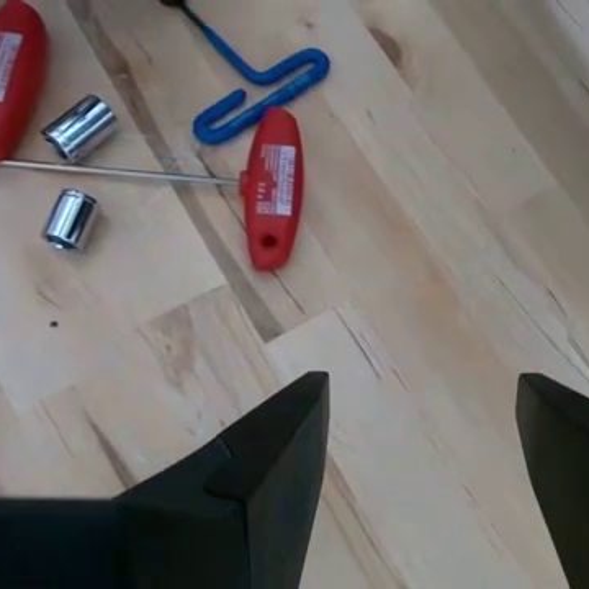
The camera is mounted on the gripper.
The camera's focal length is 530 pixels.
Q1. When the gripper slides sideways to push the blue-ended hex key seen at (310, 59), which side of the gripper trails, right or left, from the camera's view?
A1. right

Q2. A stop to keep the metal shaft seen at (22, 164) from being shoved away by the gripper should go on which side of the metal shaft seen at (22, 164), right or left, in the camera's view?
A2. left

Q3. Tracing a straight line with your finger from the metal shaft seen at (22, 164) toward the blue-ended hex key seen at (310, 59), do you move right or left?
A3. right

